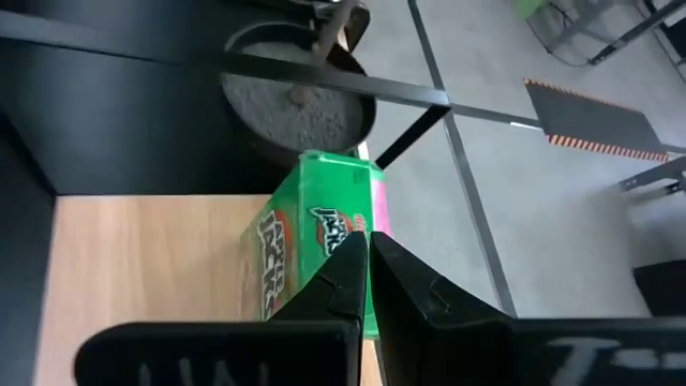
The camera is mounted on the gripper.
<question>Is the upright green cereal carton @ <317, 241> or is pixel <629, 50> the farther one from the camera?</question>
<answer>pixel <629, 50></answer>
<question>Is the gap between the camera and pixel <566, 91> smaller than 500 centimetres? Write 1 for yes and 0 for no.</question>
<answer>1</answer>
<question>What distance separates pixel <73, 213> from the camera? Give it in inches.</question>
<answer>around 8.3 inches</answer>
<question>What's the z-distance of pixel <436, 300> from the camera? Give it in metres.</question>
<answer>around 0.064 metres</answer>
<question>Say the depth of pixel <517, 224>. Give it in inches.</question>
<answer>around 67.8 inches</answer>
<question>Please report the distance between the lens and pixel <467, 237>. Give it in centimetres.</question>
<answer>around 155.3 centimetres</answer>
